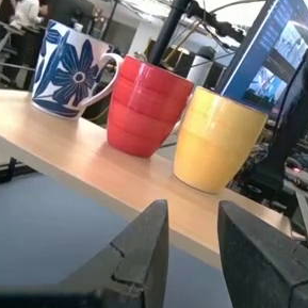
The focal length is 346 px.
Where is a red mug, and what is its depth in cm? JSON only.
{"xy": [150, 106], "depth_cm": 38.7}
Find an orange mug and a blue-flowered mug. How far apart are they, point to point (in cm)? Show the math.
Orange mug: pixel (218, 138), depth ≈ 35.7 cm
Blue-flowered mug: pixel (66, 69), depth ≈ 42.2 cm
Difference in the image plane ≈ 19.6 cm
Depth difference = 42.2 - 35.7 = 6.5 cm
Distance = √(difference in the image plane² + depth difference²) = √(19.6² + 6.5²) = 20.6 cm
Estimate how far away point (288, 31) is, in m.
1.059
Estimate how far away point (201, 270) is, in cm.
51.4
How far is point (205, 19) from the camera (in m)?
1.384
